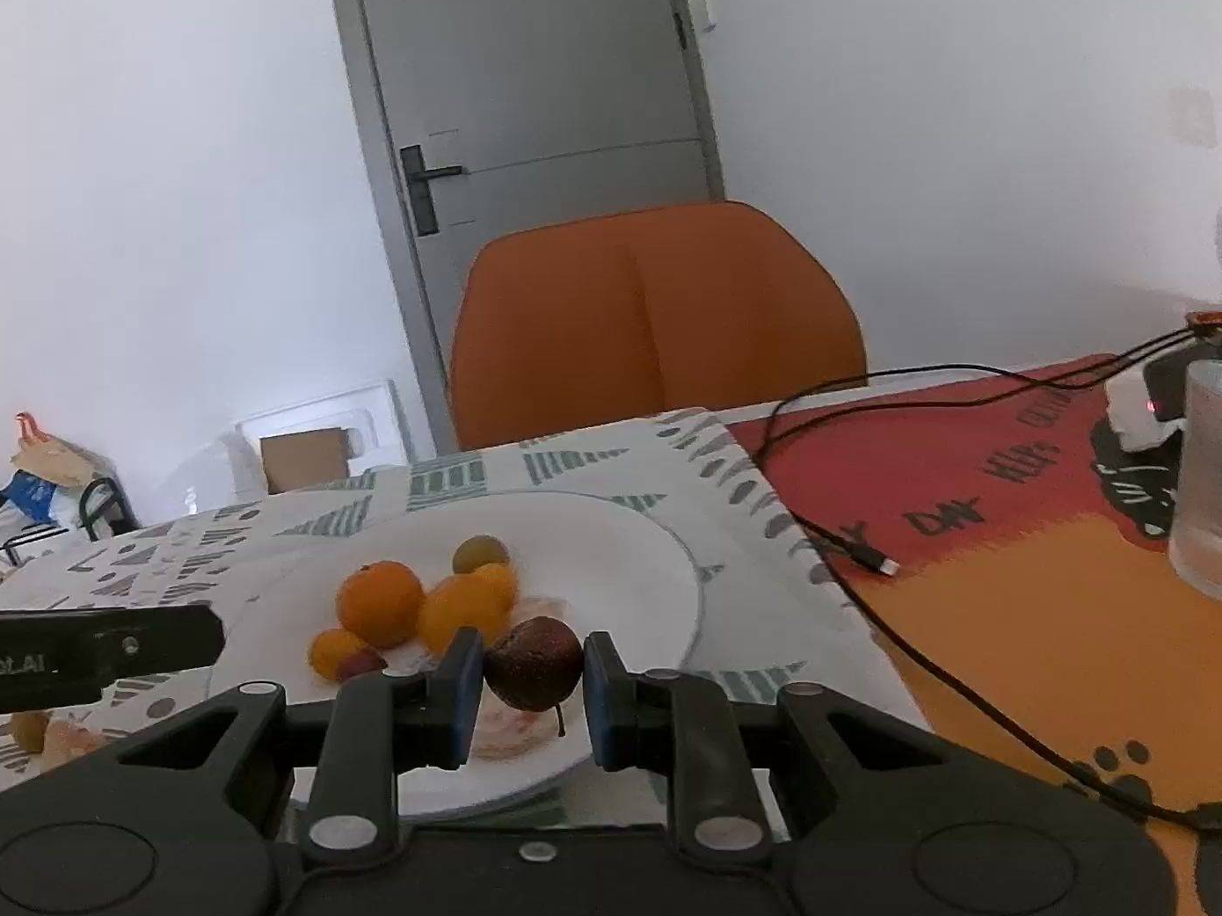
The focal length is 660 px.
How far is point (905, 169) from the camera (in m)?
0.80
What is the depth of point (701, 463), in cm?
40.2
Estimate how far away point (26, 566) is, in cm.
51.3
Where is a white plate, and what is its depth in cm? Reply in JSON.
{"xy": [623, 574], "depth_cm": 27.8}
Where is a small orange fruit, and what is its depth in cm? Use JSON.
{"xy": [462, 602], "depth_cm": 26.9}
